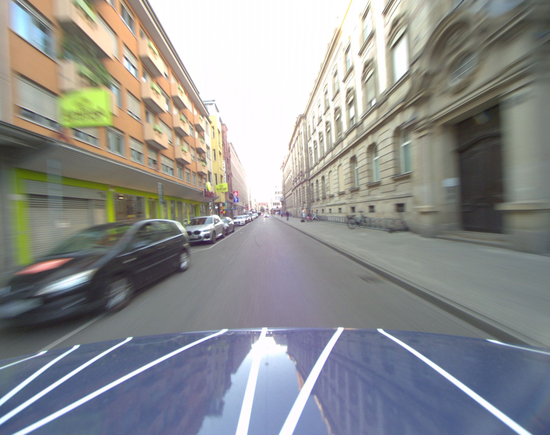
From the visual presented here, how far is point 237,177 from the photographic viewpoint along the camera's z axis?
6350cm

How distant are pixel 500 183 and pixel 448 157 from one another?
1.93m

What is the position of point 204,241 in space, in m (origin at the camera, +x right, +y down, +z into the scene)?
(-3.80, 1.26, 11.87)

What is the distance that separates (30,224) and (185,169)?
15308 mm

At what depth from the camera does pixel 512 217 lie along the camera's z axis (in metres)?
6.09

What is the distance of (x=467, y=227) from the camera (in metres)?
8.58

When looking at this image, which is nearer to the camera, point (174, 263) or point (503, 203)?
point (174, 263)

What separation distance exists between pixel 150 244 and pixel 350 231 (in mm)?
12141

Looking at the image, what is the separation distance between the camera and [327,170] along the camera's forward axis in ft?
89.4

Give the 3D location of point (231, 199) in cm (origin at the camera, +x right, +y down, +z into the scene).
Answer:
(-958, -394, 4806)

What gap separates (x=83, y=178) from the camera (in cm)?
886

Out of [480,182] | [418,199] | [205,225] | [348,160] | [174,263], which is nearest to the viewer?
[174,263]

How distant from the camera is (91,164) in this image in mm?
8238

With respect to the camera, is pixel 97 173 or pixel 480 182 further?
pixel 97 173

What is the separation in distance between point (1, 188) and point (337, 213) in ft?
73.5

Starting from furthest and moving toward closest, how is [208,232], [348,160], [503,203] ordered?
1. [348,160]
2. [208,232]
3. [503,203]

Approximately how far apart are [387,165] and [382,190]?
1.67 meters

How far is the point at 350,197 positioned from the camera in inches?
801

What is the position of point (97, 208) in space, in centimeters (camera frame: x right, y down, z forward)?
(-850, -43, 1035)

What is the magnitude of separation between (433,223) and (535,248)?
3389mm

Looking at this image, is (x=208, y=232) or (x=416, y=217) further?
(x=208, y=232)

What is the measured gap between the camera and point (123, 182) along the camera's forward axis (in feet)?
35.8

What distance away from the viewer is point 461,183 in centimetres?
868
